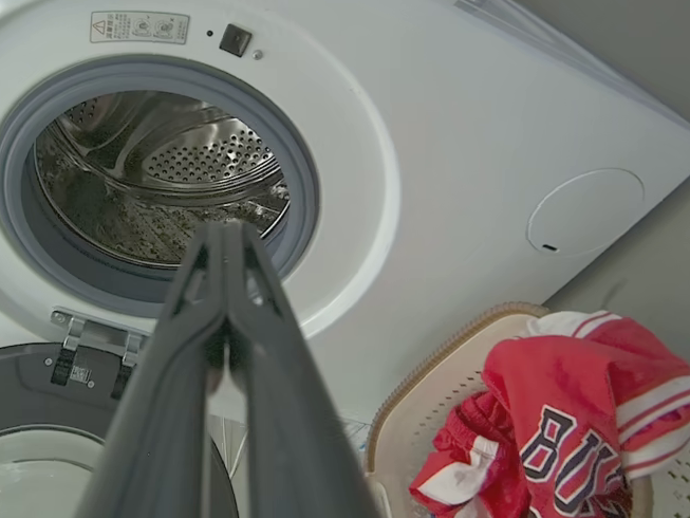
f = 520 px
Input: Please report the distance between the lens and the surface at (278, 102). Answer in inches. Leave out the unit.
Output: 18.0
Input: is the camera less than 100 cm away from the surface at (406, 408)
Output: Yes
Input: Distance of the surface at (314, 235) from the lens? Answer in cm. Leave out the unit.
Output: 57.0
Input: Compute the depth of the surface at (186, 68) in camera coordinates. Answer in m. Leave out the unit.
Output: 0.420
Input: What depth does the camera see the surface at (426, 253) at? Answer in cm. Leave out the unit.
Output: 58.8
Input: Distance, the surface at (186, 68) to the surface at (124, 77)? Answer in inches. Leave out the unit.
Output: 2.2
